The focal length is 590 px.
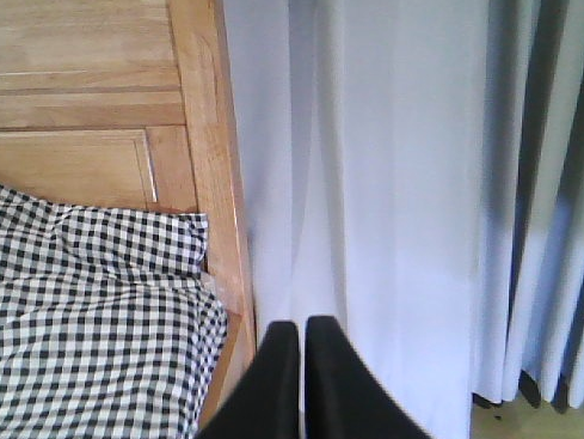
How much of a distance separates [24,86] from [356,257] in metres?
0.58

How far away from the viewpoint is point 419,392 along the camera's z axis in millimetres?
1119

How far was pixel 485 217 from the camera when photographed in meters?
1.09

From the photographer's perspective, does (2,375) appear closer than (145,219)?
Yes

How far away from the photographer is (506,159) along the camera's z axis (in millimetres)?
1056

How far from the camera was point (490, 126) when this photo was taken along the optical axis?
1035 millimetres

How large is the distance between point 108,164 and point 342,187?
1.221 ft

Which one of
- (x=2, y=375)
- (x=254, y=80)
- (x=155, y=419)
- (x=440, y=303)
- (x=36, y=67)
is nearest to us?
(x=155, y=419)

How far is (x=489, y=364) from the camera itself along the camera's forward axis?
1.27m

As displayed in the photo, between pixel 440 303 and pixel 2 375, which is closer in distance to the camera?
pixel 2 375

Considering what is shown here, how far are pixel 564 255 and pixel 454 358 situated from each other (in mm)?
310

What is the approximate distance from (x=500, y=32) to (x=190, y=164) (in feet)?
1.81

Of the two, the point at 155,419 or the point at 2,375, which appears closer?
the point at 155,419

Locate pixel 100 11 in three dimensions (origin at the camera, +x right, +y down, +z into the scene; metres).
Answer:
(-0.266, -0.290, 0.829)

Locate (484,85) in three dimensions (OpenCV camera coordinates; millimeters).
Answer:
(299, -208, 919)

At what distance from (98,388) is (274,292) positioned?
420mm

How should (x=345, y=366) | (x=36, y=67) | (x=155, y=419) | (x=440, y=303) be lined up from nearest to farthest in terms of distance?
(x=345, y=366), (x=155, y=419), (x=36, y=67), (x=440, y=303)

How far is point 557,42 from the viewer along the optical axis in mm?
969

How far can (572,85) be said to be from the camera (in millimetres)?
1003

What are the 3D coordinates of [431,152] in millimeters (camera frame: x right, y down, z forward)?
(230, -110, 971)

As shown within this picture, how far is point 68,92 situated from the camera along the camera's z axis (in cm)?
88.7

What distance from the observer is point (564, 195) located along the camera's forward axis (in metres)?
1.14

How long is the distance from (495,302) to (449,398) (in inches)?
8.54
